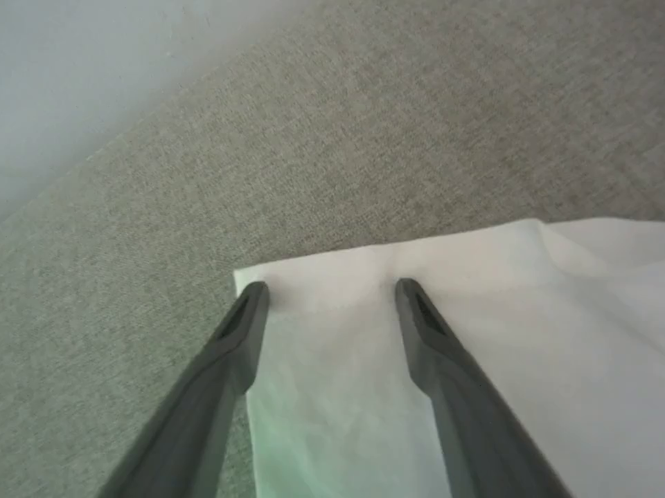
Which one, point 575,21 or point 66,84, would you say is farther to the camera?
point 66,84

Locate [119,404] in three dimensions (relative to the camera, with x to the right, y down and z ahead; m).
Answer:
(-0.072, 0.053, 0.119)

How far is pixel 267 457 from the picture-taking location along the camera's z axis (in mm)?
103

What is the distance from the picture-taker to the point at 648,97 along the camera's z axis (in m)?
0.100

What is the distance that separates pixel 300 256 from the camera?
115mm

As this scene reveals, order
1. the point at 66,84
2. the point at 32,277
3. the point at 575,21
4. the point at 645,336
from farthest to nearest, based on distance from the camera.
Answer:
the point at 66,84 > the point at 32,277 > the point at 575,21 > the point at 645,336

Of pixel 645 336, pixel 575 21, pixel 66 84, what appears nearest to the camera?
pixel 645 336

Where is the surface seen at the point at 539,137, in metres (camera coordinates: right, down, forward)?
(0.066, -0.036, 0.105)

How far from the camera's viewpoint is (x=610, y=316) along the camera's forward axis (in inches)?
3.45

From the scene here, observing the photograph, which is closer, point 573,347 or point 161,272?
point 573,347

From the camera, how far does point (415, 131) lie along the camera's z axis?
116 millimetres

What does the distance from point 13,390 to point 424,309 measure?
0.155 m

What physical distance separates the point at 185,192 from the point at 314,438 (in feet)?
0.318

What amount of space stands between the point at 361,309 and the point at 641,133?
102mm

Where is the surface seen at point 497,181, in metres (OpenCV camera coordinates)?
(0.052, -0.021, 0.106)

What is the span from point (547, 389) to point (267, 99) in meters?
0.133

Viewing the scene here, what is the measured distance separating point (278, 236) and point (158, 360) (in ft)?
0.192

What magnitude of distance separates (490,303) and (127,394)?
0.121 meters

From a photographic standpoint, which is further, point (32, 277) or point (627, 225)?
point (32, 277)

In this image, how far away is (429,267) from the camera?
0.335 ft

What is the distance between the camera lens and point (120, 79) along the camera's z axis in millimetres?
227

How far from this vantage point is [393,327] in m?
0.101

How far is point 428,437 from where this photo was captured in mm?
93
